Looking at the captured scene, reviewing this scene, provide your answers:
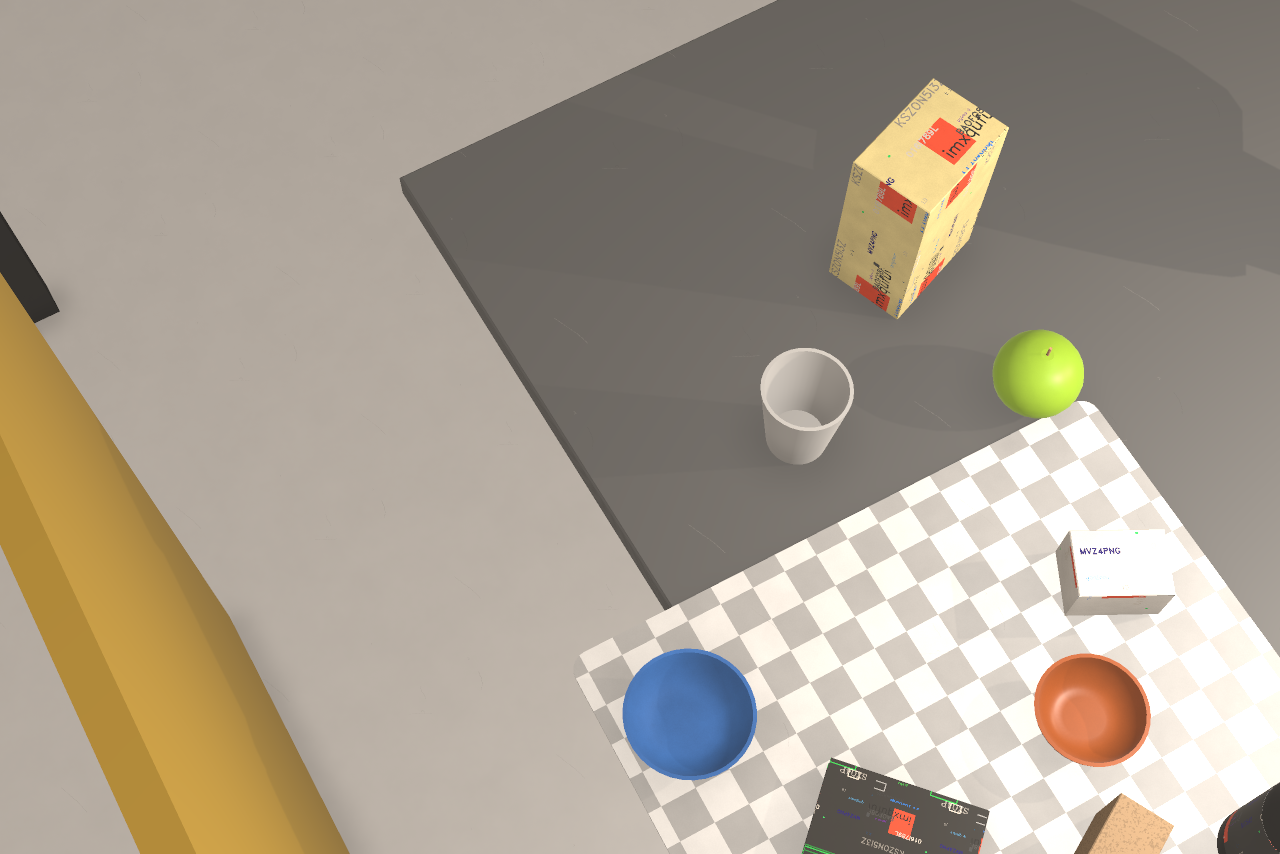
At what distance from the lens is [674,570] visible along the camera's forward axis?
127.4 cm

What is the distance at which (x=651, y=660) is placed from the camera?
3.967ft

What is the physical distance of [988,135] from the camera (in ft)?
4.120

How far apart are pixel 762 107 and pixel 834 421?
366 mm

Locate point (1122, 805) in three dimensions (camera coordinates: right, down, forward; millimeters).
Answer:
(333, 261, 1126)

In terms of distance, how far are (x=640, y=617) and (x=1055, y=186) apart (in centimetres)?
81.9

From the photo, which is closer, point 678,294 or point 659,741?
point 659,741

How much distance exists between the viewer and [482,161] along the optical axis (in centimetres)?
143.7

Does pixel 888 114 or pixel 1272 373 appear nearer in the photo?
pixel 1272 373

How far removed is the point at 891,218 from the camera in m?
1.265

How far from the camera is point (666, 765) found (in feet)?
3.900

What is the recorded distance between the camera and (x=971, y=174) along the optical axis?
1.256m

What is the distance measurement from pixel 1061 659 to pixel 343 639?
104.0 centimetres

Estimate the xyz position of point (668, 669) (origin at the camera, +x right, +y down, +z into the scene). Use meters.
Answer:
(0.021, 0.181, 1.219)

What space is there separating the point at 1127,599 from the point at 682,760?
0.356 m

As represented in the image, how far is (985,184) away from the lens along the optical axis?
1321 mm

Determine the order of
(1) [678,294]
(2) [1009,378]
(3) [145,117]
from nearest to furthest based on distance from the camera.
(2) [1009,378], (1) [678,294], (3) [145,117]
